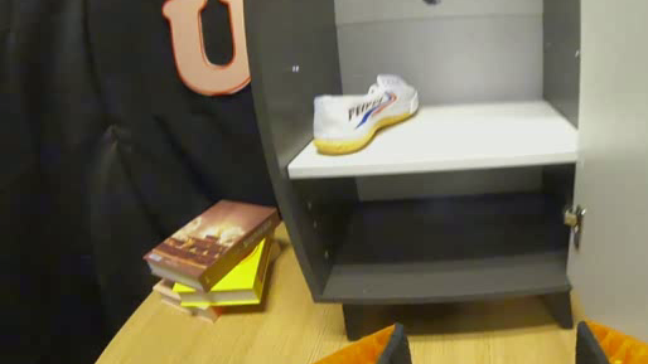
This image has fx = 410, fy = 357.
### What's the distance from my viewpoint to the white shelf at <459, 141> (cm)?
Seen from the camera, the white shelf at <459, 141> lies at a depth of 45.6 cm.

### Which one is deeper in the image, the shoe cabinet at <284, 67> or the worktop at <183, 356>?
Looking at the worktop at <183, 356> and the shoe cabinet at <284, 67>, the one further back is the worktop.

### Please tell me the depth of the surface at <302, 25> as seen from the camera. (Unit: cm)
Along the camera's viewing axis, the surface at <302, 25> is 50.6 cm out.

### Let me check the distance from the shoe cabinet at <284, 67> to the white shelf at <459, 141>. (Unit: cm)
The estimated distance from the white shelf at <459, 141> to the shoe cabinet at <284, 67> is 22.8 cm.

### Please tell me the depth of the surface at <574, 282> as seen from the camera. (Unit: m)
In camera coordinates, the surface at <574, 282> has a depth of 0.405 m.

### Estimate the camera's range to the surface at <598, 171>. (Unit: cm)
Looking through the camera, the surface at <598, 171> is about 32.4 cm away.

